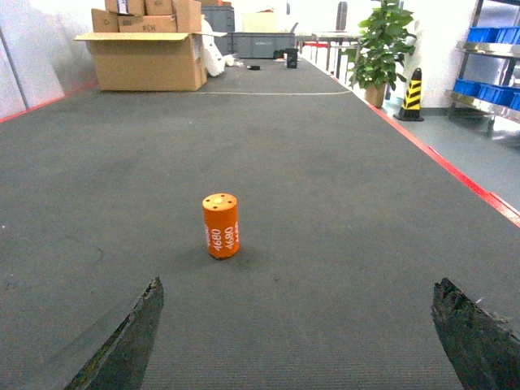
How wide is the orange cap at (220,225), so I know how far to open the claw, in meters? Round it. about 0.04 m
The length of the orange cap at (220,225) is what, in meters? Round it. about 0.09 m
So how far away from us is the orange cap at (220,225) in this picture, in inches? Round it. about 16 in
